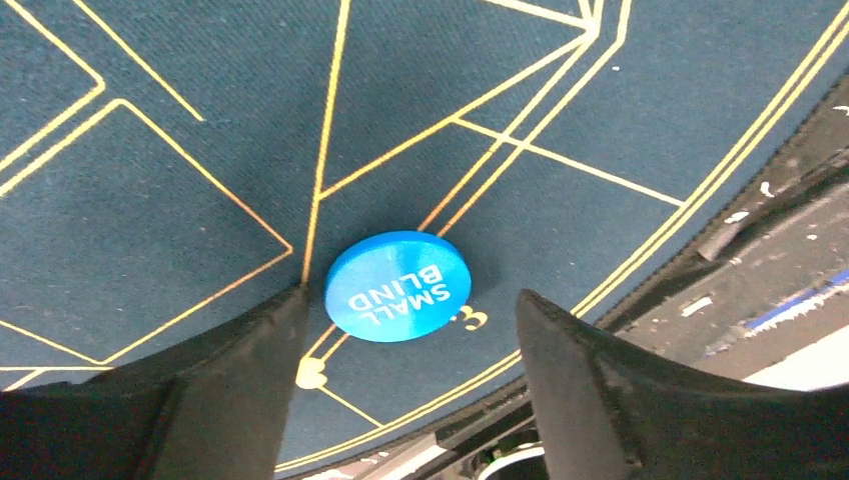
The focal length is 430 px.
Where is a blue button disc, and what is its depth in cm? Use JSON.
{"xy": [398, 277], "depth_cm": 14.3}
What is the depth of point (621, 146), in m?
0.130
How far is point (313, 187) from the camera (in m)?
0.122
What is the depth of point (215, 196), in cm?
11.8
